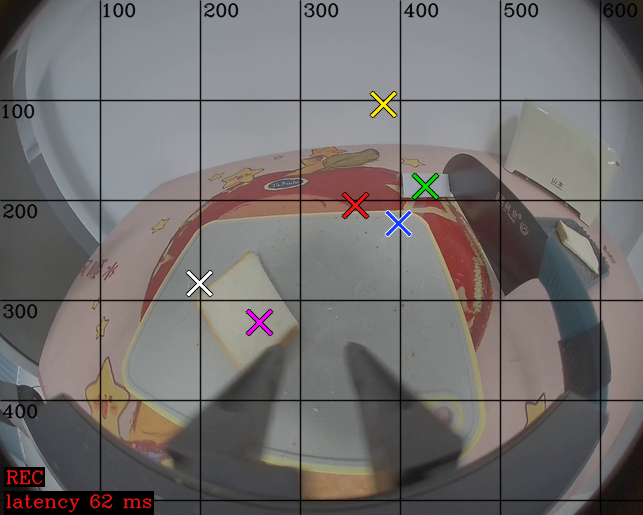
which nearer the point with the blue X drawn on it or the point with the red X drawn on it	The point with the blue X drawn on it.
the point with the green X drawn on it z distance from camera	18.5 centimetres.
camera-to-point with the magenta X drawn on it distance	11.0 centimetres.
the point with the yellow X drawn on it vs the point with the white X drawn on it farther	The point with the yellow X drawn on it.
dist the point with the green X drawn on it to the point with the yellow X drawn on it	24.7 centimetres.
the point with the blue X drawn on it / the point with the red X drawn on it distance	5.4 centimetres.
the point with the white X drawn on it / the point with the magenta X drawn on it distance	8.1 centimetres.
